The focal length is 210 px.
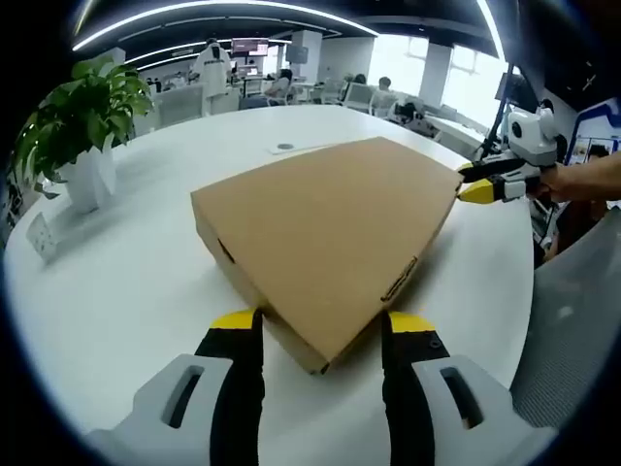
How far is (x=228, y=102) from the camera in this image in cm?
228.1

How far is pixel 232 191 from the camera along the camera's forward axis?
14.5 centimetres

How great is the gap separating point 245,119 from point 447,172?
0.70 meters

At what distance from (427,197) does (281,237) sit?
14.1cm

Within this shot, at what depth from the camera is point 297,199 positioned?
0.478 ft

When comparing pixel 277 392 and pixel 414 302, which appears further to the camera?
pixel 414 302

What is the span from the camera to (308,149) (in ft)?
1.53

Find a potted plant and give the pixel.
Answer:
[82,127]

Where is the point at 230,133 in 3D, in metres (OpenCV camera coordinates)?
(-0.267, -0.275, 0.532)

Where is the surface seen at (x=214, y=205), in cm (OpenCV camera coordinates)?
(-7.5, -1.4, 13.3)

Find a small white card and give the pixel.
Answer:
[40, 238]

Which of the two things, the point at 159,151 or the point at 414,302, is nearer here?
the point at 414,302

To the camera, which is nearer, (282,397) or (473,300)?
(282,397)

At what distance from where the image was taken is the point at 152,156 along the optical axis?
0.40 meters

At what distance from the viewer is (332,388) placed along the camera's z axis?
124 millimetres

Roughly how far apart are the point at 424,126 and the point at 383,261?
487.7cm

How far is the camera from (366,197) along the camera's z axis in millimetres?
160

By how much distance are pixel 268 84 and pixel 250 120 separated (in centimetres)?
423.9

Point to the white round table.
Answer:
[107,291]

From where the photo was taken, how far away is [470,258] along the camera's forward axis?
24.8cm
